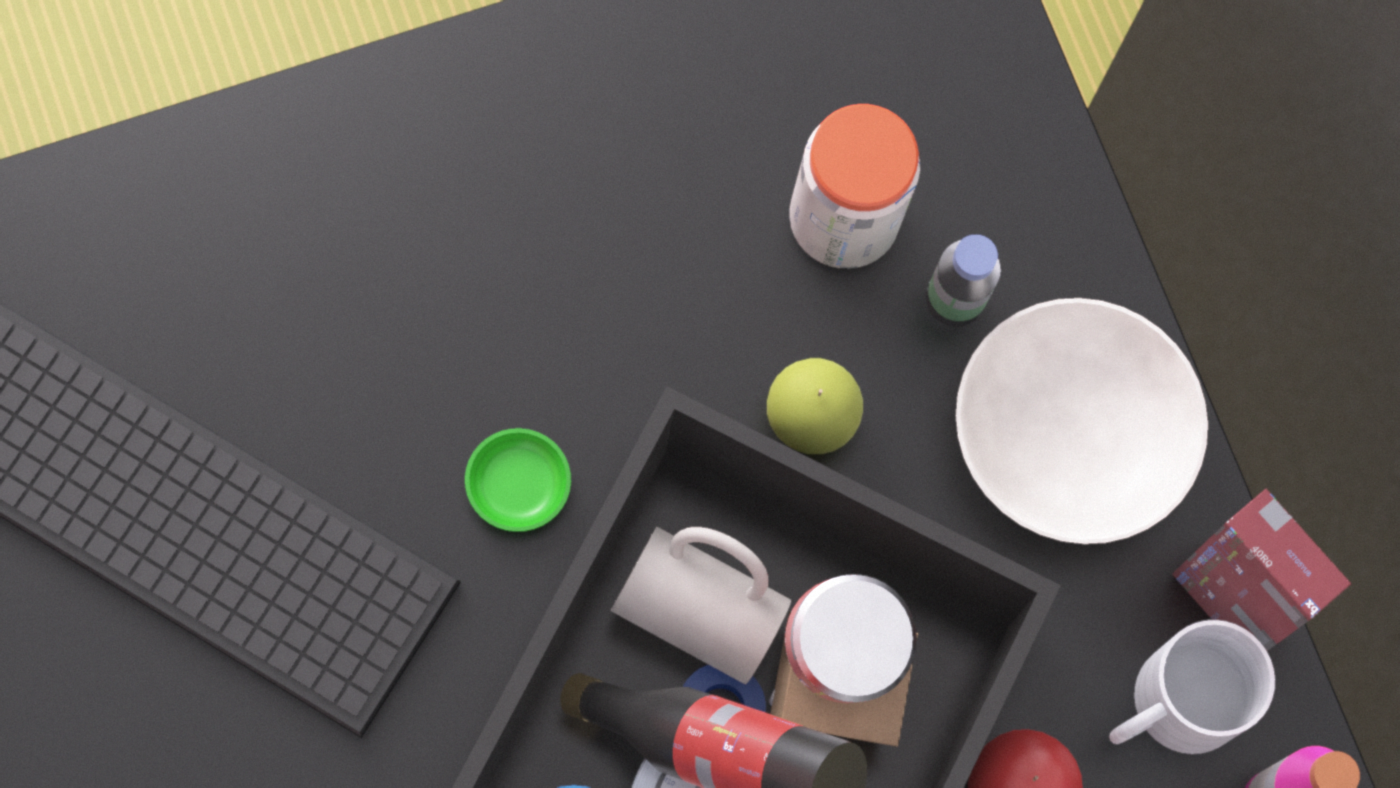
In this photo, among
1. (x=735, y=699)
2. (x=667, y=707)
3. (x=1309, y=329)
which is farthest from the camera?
(x=1309, y=329)

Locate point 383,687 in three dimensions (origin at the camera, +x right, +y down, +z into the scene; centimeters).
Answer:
(-22.1, 20.5, 202.2)

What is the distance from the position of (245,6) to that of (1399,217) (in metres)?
1.280

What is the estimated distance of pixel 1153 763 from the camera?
2.054 meters

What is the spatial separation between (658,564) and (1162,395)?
40.2 cm

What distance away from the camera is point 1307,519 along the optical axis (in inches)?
110.33

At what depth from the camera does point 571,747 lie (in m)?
2.029

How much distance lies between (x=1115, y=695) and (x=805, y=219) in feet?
1.332

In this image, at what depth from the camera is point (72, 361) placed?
2068mm

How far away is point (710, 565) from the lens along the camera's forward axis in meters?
1.994

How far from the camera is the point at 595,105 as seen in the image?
2.161 meters

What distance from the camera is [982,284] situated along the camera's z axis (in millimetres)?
2055

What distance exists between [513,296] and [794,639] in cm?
35.9

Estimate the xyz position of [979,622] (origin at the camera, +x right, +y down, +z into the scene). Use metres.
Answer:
(0.200, 0.163, 2.071)

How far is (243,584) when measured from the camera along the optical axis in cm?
203.5

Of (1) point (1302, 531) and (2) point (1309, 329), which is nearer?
(1) point (1302, 531)

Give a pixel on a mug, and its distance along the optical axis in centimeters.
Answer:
(1201,688), 206.6 centimeters

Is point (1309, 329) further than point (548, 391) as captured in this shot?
Yes
